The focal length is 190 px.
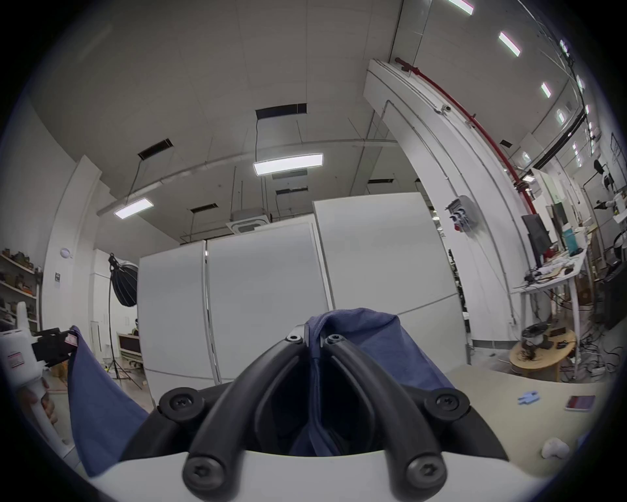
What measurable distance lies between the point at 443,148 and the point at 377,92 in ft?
7.455

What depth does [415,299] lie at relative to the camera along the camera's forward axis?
136.8cm

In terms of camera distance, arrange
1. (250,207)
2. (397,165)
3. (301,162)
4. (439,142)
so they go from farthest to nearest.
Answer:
(250,207), (397,165), (301,162), (439,142)

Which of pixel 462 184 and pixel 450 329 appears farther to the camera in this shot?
pixel 462 184

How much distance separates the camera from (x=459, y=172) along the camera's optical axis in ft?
5.538

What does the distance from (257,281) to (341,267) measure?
0.683 metres

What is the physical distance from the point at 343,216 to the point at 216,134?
4.394 metres

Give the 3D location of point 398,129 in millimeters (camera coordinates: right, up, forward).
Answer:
(1539, 2198, 2669)

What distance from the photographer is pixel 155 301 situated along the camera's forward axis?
135.2 cm

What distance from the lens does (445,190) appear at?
79.34 inches

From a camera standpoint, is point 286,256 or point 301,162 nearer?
point 286,256

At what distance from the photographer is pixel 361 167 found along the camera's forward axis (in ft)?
19.405

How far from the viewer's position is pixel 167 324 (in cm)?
128.6

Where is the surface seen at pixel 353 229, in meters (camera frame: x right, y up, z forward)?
(0.347, 0.189, 1.568)

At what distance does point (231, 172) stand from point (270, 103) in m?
2.684

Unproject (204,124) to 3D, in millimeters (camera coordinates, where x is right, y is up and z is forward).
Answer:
(-2665, 3120, 3349)

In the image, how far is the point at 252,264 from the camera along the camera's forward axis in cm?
148.0

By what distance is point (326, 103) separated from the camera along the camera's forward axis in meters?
3.601

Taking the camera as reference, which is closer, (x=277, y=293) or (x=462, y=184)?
(x=277, y=293)

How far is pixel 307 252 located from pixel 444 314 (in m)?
1.345

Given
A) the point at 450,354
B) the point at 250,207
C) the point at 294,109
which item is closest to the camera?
the point at 450,354

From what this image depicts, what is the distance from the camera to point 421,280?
142.4 cm

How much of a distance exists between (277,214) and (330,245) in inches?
272.92
